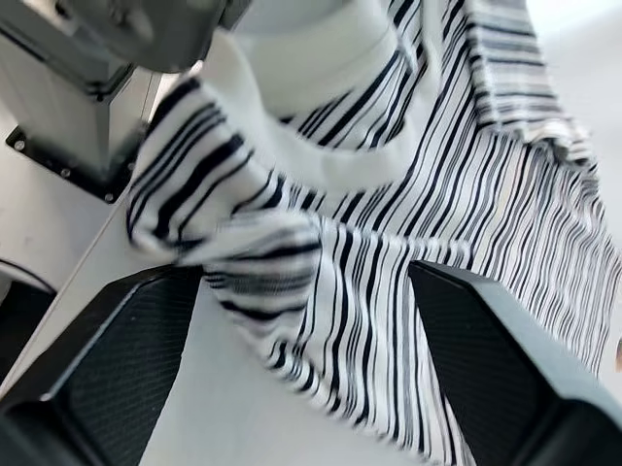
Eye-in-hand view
* **Euclidean distance the surface at (14, 418) to the surface at (503, 341):** 8.6 cm.
* **the surface at (66, 385) depth from viewpoint:** 5.0 cm.
* **measured distance the surface at (509, 183) to the surface at (80, 429):** 27.3 cm.
* **the surface at (503, 341) distance from viewpoint:** 5.7 cm.
* **the surface at (509, 183) range from camera:** 22.5 cm.
